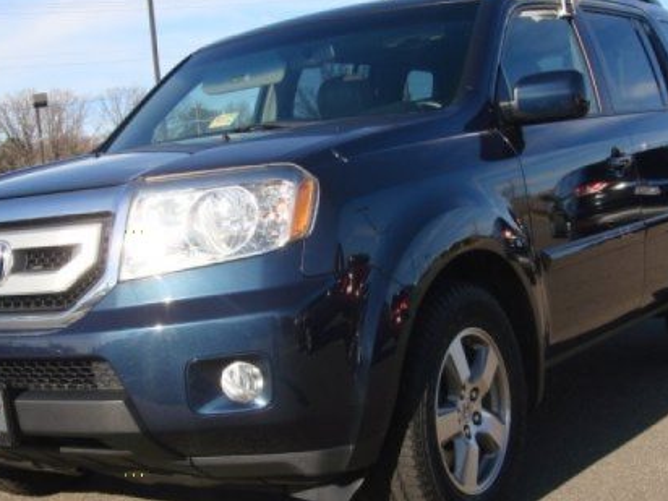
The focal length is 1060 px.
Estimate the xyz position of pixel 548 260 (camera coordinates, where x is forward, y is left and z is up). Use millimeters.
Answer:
(3904, -788, -36)

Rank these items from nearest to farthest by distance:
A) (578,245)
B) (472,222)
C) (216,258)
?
(216,258) < (472,222) < (578,245)

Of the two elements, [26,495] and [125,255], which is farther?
[26,495]

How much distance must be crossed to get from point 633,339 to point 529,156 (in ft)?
10.9

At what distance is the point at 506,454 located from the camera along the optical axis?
3.61 m

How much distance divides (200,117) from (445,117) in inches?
50.5

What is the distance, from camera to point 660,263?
495 cm

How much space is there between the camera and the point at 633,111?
4.98m

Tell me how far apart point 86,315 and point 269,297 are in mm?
542

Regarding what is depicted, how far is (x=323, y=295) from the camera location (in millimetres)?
2857

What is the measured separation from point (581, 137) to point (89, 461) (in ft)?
7.76

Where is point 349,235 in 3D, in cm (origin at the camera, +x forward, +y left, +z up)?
(297, -4, 4)

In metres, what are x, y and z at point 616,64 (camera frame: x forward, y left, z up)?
(5.07, -1.34, 0.88)

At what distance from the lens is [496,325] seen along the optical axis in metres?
3.59

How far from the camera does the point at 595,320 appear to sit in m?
4.35

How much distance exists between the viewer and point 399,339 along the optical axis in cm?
303

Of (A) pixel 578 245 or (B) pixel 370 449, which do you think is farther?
(A) pixel 578 245

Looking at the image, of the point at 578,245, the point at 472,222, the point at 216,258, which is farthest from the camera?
the point at 578,245

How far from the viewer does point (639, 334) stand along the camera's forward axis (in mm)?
7007

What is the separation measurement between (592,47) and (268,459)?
2.82m

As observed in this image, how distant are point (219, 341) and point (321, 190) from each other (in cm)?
51

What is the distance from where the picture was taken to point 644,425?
472 cm
